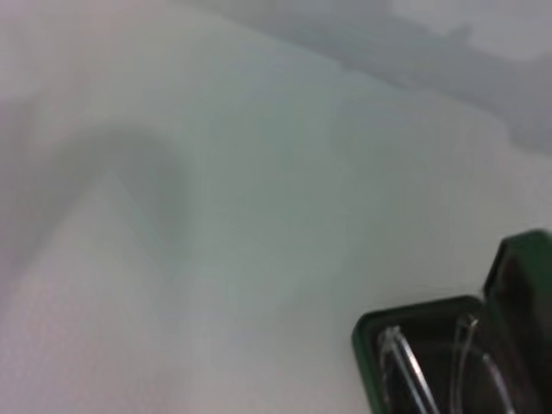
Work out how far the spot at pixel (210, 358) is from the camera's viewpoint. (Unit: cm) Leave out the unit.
22.3
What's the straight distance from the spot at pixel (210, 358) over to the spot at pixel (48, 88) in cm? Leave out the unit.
18.6
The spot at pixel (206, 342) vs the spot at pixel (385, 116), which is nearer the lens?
spot at pixel (206, 342)
